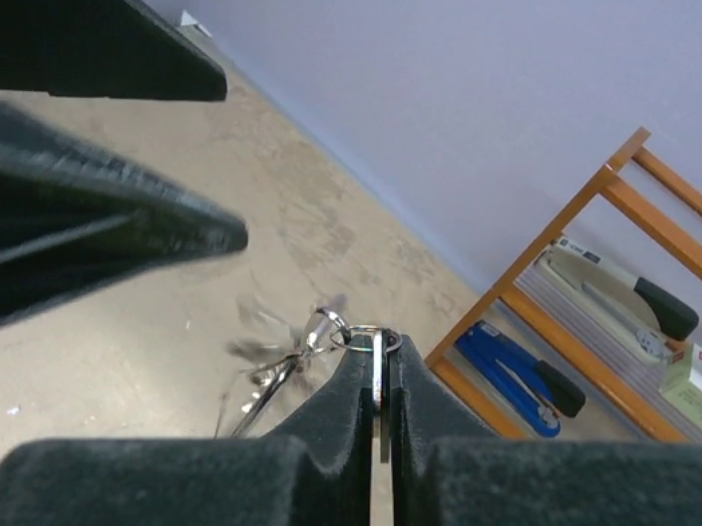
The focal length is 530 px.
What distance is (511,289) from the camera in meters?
0.461

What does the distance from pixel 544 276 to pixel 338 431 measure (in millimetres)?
463

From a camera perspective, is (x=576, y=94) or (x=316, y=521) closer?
(x=316, y=521)

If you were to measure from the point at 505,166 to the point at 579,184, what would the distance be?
0.090 meters

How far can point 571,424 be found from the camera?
0.598m

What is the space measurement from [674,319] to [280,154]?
509mm

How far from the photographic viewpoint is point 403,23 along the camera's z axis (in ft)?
2.127

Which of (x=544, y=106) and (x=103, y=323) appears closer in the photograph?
(x=103, y=323)

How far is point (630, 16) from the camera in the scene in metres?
0.496

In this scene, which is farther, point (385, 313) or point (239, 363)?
point (385, 313)

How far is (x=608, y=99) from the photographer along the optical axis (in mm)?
535

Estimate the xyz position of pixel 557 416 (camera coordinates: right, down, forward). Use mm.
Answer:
(236, 176, 577)

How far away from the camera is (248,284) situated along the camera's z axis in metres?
0.567

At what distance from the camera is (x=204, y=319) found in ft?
1.711

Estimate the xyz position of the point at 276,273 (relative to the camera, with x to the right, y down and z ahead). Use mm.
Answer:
(-81, 12, 589)

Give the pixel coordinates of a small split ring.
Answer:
[367, 337]

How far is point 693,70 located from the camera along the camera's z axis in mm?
478

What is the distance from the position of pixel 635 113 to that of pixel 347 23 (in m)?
0.376
